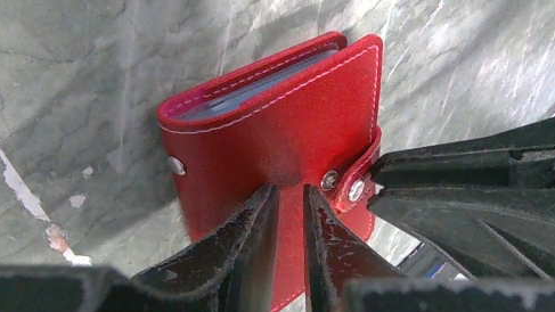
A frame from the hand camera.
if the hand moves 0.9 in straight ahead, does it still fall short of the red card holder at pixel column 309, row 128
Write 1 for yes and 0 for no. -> 0
